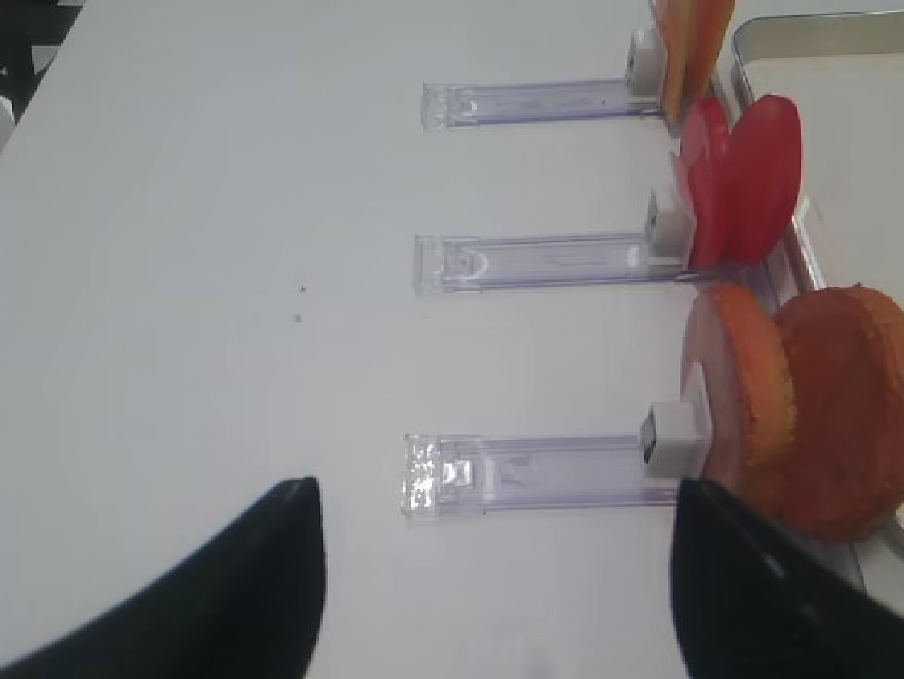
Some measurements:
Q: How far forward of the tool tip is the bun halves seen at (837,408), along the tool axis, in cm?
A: 14.6 centimetres.
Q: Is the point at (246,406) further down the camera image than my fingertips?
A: No.
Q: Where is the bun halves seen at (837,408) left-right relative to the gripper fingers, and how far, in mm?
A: 128 millimetres to the right.
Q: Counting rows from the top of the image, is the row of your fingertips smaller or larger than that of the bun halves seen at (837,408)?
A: Larger.
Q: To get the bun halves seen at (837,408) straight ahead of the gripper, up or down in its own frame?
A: Down.
